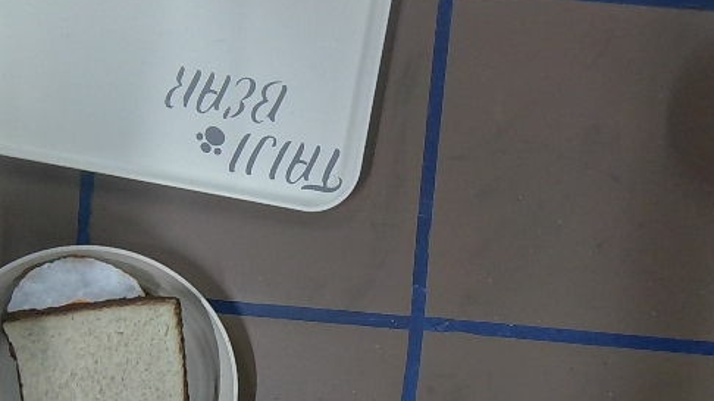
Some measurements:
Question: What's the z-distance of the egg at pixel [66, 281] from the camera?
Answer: About 48.2 cm

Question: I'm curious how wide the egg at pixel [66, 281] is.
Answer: About 3.1 cm

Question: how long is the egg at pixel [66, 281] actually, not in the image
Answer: About 7.7 cm

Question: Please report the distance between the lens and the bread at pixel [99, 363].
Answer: About 47.9 cm

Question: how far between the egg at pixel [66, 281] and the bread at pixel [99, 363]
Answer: About 6.3 cm

